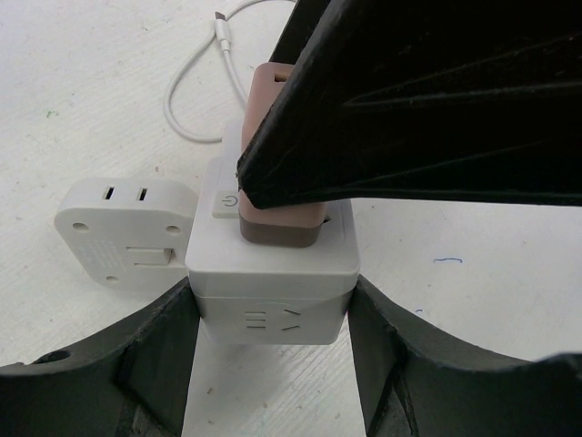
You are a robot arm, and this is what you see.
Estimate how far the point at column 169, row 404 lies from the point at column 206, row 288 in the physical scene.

The straight-line distance between the point at column 206, row 288 and the point at column 169, row 404 is 0.036 m.

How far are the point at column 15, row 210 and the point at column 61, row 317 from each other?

From the point at column 15, row 210 to the point at column 61, row 317 it is 0.065 m.

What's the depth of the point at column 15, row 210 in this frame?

The z-distance from the camera to the point at column 15, row 210 is 0.193 m.

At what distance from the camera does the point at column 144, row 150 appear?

The camera depth at the point at column 144, row 150 is 0.219 m.

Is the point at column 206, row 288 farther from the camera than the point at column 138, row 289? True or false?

false

